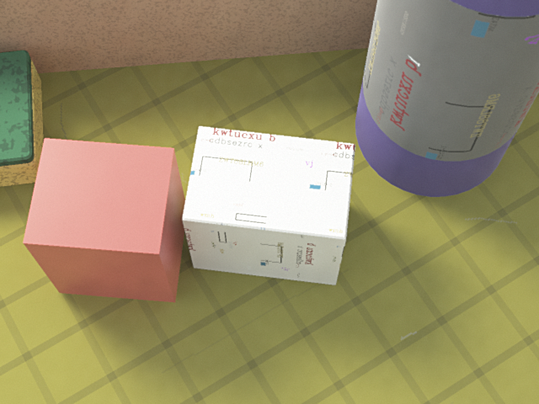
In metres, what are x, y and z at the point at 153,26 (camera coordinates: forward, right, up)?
(0.429, -0.056, 0.085)

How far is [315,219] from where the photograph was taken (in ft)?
1.181

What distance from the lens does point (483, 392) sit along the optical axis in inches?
15.51

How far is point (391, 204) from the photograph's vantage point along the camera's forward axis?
0.430 meters

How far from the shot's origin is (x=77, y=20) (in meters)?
0.419

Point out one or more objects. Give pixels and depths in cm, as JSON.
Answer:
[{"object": "block", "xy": [108, 220], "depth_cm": 35.5}]

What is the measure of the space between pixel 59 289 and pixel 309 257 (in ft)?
0.384

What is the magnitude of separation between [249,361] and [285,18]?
6.52 inches

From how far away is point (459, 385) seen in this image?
395 millimetres

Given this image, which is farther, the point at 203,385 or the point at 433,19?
the point at 203,385

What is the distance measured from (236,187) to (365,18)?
0.421 ft

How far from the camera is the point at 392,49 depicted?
346 mm

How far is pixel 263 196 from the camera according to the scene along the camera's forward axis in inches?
14.32

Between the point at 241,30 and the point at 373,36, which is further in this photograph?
the point at 241,30

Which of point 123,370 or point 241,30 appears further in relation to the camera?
point 241,30

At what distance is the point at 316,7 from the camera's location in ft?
1.402

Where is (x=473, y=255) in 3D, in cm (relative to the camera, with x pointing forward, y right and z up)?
(41.9, 9.6, -2.5)

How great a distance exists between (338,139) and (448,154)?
71 millimetres
